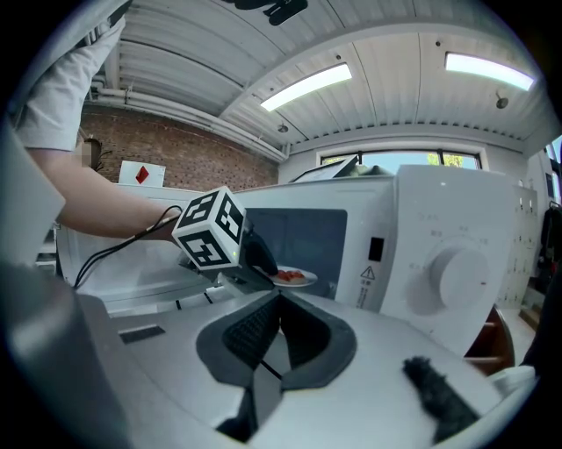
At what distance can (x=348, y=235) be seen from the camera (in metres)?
0.123

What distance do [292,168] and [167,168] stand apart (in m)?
2.564

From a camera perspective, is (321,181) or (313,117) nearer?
(321,181)

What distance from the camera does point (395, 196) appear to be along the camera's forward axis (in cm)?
8.5

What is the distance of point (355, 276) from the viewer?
4.62 inches

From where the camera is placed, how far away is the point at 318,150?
2646 mm

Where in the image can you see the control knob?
[462,277]

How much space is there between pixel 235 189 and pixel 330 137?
7.322 ft

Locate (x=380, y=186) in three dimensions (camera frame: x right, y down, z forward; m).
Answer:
(0.088, -0.034, 0.101)

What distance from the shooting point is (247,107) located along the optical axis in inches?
69.10

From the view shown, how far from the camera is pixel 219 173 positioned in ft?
7.295

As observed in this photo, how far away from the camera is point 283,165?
3.237 metres

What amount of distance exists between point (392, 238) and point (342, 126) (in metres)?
2.921

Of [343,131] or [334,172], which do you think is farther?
[343,131]

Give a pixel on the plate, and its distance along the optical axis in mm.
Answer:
(294, 279), 253 mm

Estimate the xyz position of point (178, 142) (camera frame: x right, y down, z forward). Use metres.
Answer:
(-1.657, -1.317, 1.597)

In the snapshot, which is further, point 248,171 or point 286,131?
point 248,171

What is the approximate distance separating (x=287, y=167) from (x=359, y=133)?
178.4cm

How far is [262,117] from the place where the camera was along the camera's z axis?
2.015m
